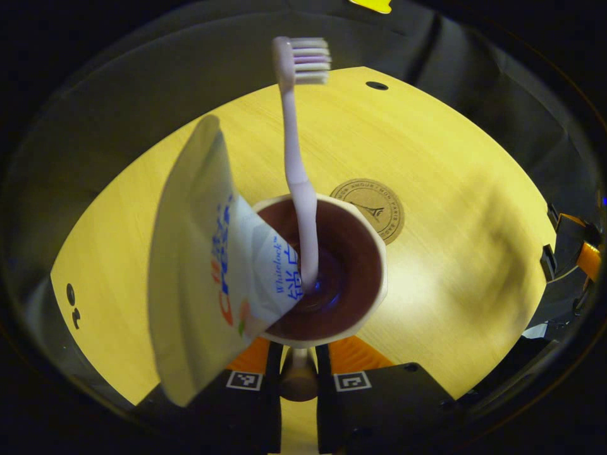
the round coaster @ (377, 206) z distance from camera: 8.8in
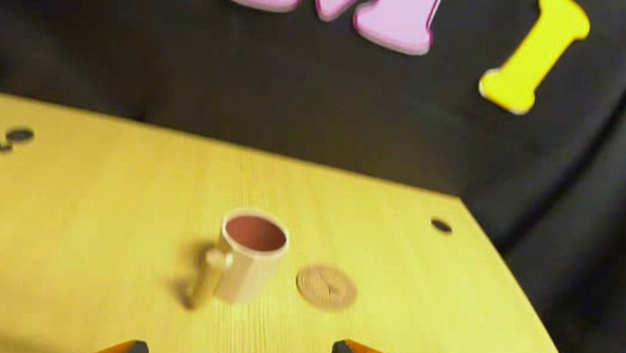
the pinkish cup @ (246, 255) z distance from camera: 14.0in
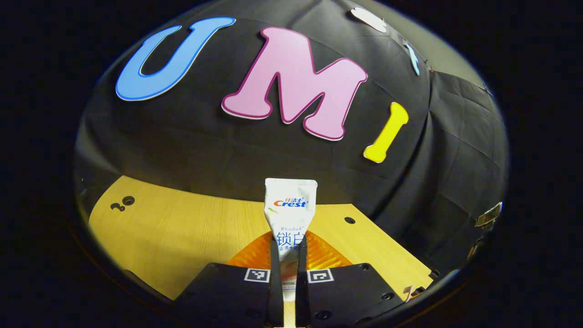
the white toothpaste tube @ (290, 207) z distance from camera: 5.1in
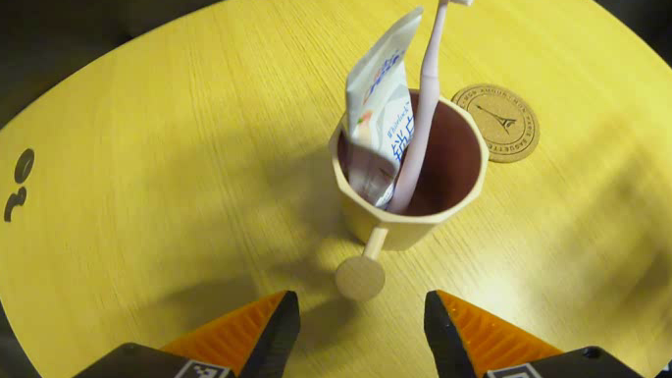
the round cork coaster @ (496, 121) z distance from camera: 9.9in
